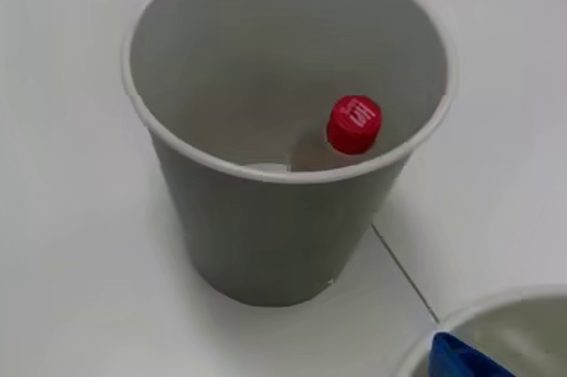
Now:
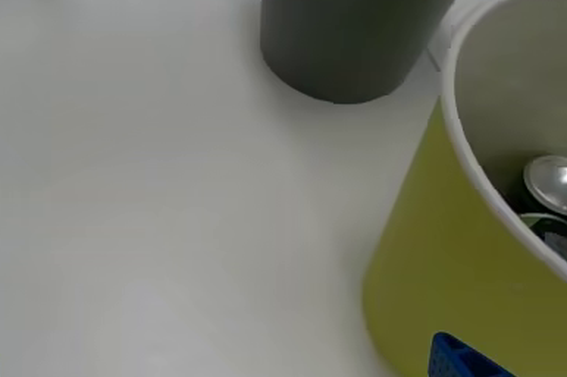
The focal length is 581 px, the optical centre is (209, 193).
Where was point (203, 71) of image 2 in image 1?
[125, 296]
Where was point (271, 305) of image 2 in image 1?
out of view
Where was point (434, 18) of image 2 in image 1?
[359, 233]
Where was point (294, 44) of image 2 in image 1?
[215, 270]
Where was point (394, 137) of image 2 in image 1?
[341, 344]
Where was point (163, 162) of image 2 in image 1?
out of view
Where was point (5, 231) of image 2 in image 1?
out of view
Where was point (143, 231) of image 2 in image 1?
out of view
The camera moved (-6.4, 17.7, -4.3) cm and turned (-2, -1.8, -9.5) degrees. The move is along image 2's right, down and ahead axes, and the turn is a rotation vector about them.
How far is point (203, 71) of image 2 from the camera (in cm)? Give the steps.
In image 1: (125, 296)
Lens distortion: small
Corrected for the turn = (125, 296) rotated by (2, 1.8, 9.5) degrees = (130, 261)
Disparity in y = 261 - 71 = 190 px
Pixels from centre = 261 - 193 = 68 px
Depth = (focal length * move down - pixels from centre * move ahead) / disparity = (581 * 17.7 - 68 * (-4.3)) / 190 = (10283.7 - (-292.4)) / 190 = 10576.1 / 190 = 55.7 cm
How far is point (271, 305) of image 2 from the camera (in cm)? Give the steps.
In image 1: out of view, so can't triangulate
Depth ≈ 43.0 cm
